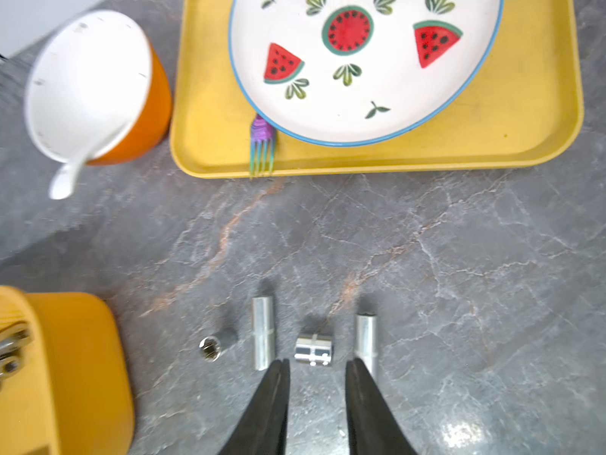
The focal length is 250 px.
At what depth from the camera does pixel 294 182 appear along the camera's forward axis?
0.701 feet

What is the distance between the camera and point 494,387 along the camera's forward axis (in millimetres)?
161

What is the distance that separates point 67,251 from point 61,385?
0.450ft

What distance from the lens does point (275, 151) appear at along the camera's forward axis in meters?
0.217

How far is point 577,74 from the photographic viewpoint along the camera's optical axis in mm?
157

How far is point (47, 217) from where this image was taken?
0.902 feet

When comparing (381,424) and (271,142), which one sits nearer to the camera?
(381,424)

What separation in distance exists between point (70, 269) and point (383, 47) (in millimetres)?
341

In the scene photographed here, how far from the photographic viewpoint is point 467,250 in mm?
175

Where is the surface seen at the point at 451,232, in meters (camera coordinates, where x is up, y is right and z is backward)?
(-0.003, 0.108, -0.179)

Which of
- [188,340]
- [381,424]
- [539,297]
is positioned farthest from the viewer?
[188,340]

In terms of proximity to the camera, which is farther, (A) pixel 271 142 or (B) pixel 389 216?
(A) pixel 271 142

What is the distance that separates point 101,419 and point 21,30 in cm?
42.7

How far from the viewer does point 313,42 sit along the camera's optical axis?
0.213 m

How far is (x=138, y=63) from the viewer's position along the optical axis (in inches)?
9.22

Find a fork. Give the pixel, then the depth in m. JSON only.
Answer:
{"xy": [262, 151], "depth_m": 0.217}

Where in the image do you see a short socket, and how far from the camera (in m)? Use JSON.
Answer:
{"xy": [313, 350], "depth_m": 0.176}

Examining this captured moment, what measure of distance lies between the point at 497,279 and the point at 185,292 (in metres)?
0.243

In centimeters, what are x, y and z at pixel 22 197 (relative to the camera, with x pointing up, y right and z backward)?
(3.0, -30.0, -28.8)
